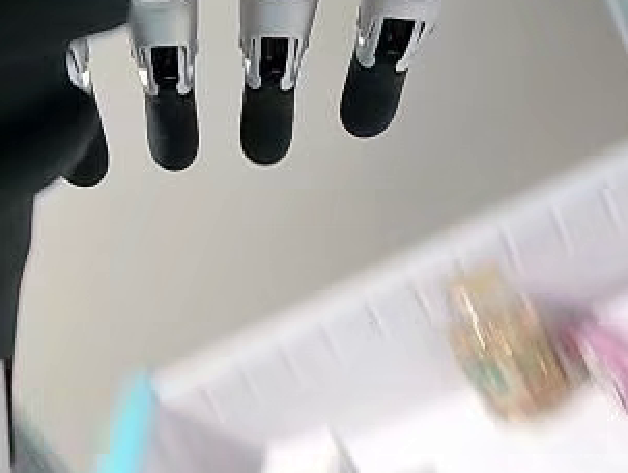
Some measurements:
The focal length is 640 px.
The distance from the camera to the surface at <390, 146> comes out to 0.687 meters.
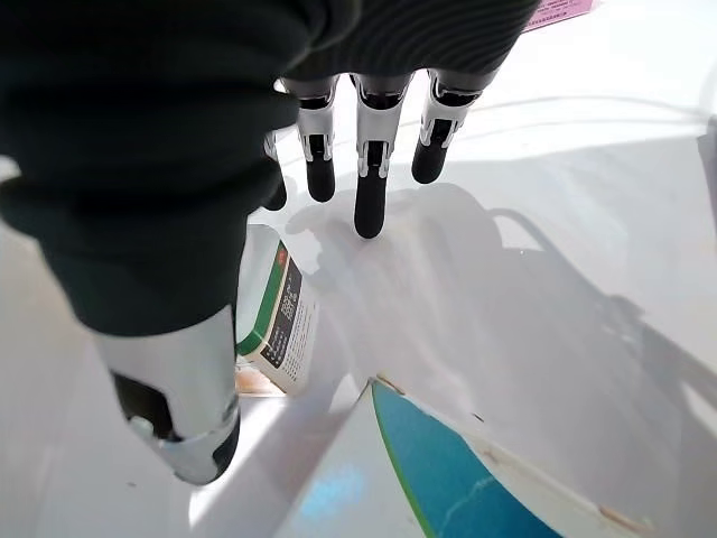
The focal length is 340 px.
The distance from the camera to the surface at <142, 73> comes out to 0.042 meters.
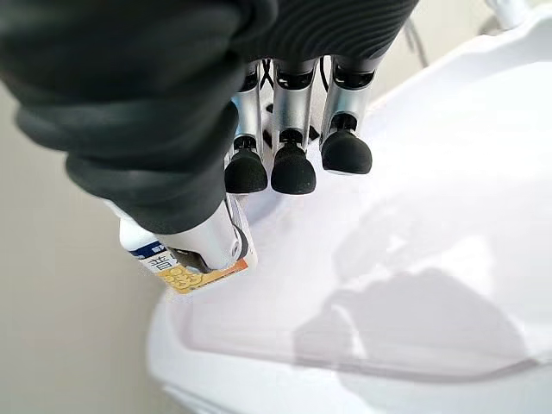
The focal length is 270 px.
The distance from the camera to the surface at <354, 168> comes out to 0.104 meters.
